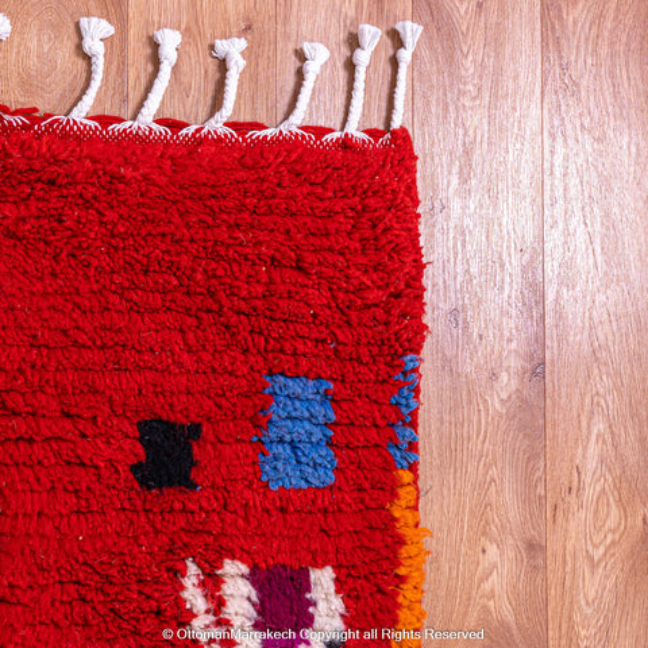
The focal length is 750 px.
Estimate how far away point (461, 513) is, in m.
0.776
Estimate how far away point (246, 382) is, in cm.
73.5
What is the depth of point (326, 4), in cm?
77.9
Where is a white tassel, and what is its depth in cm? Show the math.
Position in the image: (359, 77)
Opposite edges: (348, 135), (370, 24)
Span in the image = sqrt((370 - 348)^2 + (135 - 24)^2) = 113 px
Physical span: about 11.5 cm
Depth = focal length * physical span / span in the image = 750 * 11.5 / 113 = 76.3 cm
